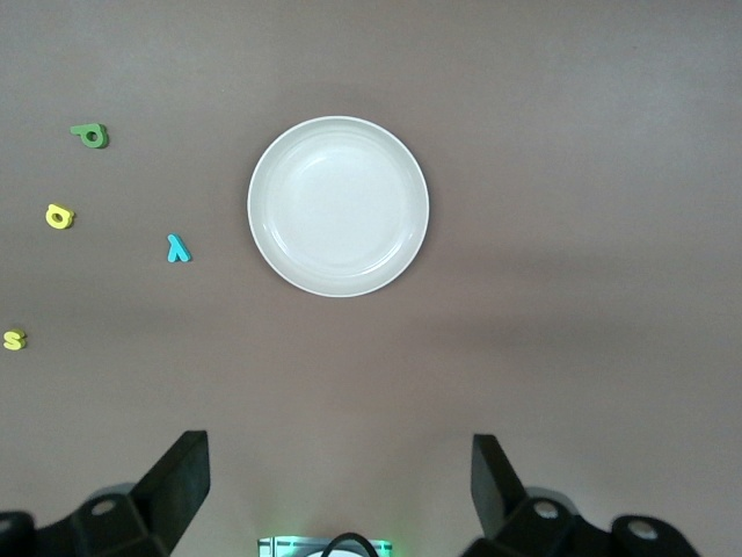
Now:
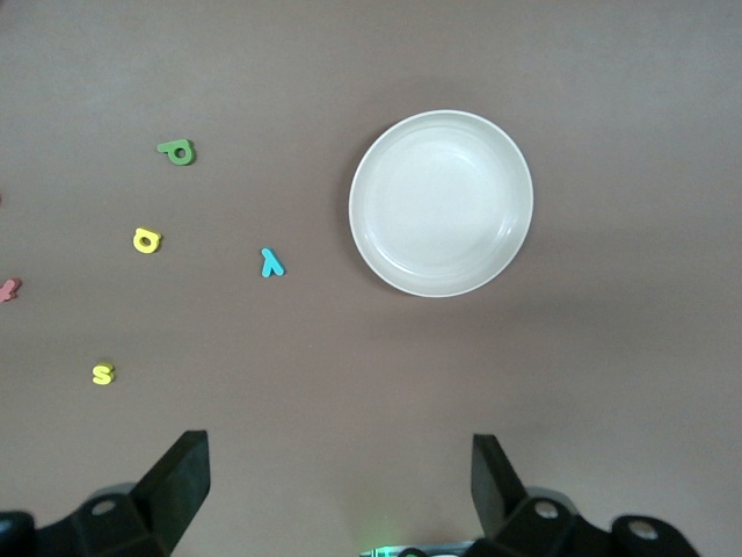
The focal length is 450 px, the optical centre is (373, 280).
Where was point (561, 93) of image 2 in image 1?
[465, 108]
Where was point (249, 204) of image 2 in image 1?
[158, 191]
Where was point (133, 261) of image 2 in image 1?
[46, 235]
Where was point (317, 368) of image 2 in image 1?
[219, 354]
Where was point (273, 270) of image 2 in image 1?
[178, 256]
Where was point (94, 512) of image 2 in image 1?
on the gripper
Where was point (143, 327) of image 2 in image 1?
[54, 299]
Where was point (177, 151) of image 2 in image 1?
[90, 134]
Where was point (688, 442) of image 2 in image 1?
[587, 465]
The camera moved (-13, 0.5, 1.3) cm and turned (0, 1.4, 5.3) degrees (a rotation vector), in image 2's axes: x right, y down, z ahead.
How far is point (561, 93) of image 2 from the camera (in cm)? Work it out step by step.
Match in image 1: (465, 108)
Lens distortion: small
With the camera's turn undone = (465, 108) rotated by (0, -1.4, -5.3) degrees = (437, 102)
Parallax in x = 437 − 561 = -124 px
Pixels from centre = 437 − 373 = 64 px
Depth = (focal length × move right − pixels from centre × move ahead) ÷ parallax = (450 × (-13) − 64 × 1.3) ÷ (-124) = (-5850 − 83.2) ÷ (-124) = -5933.2 ÷ (-124) = 47.8 cm
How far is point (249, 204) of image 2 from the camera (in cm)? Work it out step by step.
Match in image 1: (158, 191)
Lens distortion: small
With the camera's turn undone = (158, 191) rotated by (0, -1.4, -5.3) degrees = (137, 211)
Parallax in x = 137 − 249 = -112 px
Pixels from centre = 137 − 373 = -236 px
Depth = (focal length × move right − pixels from centre × move ahead) ÷ parallax = (450 × (-13) − (-236) × 1.3) ÷ (-112) = (-5850 − (-306.8)) ÷ (-112) = -5543.2 ÷ (-112) = 49.5 cm
